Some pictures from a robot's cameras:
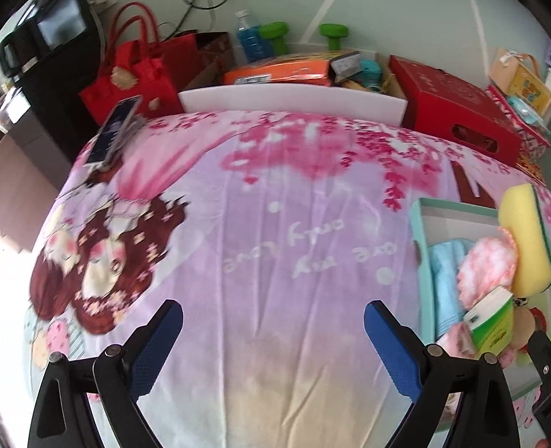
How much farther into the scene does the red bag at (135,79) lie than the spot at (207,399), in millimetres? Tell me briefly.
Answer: My estimate is 201 mm.
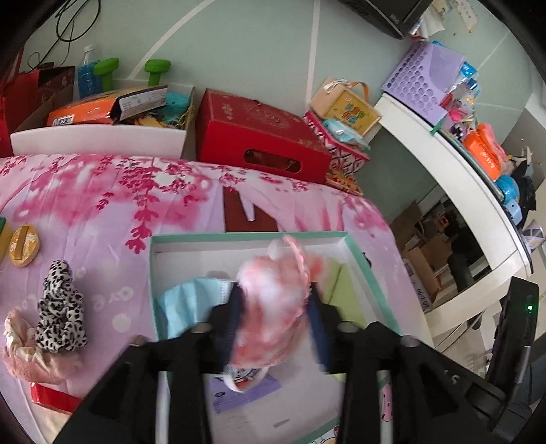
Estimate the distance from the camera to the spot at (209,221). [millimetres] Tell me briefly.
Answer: 263 mm or so.
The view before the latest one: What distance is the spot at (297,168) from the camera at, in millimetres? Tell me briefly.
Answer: About 275 mm from the camera.
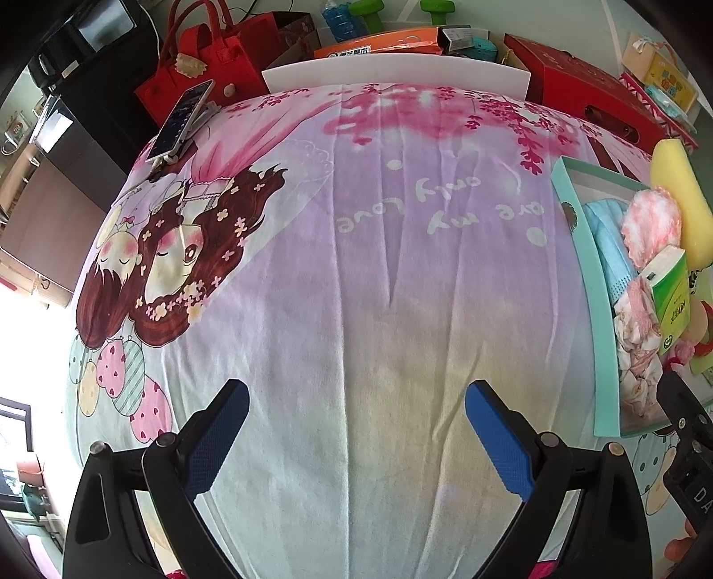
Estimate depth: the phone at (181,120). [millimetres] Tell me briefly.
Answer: Around 281 mm.
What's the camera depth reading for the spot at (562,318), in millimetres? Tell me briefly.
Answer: Close to 150 mm.
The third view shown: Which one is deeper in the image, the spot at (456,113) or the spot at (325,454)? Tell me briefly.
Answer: Looks like the spot at (456,113).
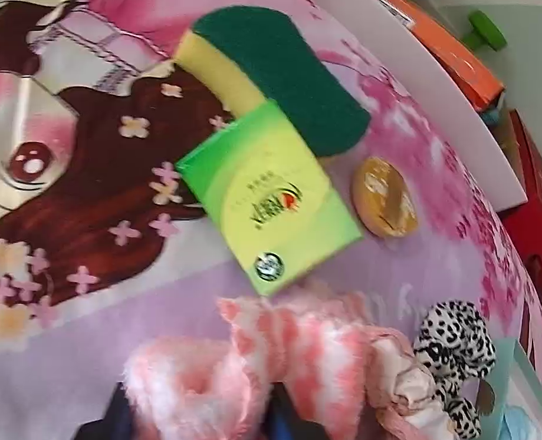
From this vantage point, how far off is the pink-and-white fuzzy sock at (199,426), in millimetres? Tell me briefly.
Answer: It's 83 mm away.
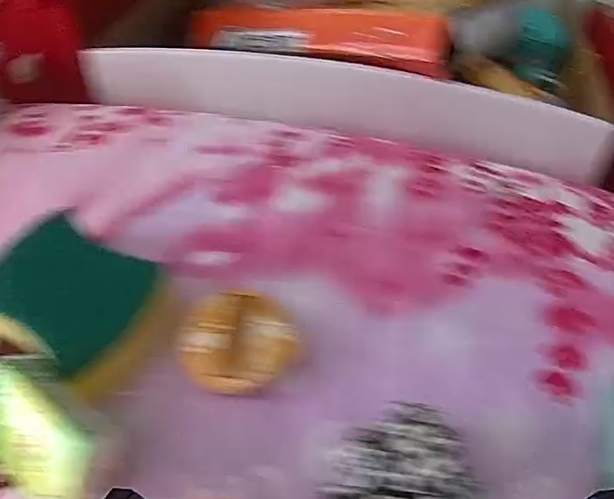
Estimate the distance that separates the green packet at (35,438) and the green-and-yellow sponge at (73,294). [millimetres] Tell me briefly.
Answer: roughly 76 mm
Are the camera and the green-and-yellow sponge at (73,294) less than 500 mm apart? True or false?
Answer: True
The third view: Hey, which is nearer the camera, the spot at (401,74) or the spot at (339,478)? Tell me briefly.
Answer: Closer: the spot at (339,478)
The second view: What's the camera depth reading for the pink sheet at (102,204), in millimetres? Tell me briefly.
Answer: Its depth is about 197 mm.
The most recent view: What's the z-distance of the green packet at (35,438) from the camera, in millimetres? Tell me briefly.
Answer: 182 mm or so.
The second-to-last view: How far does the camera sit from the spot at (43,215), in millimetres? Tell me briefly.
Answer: Estimated at 114 mm.
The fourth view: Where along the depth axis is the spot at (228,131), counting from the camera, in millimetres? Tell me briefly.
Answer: The depth is 136 mm.
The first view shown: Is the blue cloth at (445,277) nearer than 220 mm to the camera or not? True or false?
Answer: True
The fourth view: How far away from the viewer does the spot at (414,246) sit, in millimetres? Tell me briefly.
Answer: It's about 237 mm away.
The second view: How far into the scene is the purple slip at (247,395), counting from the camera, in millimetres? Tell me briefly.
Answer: The depth is 143 mm.
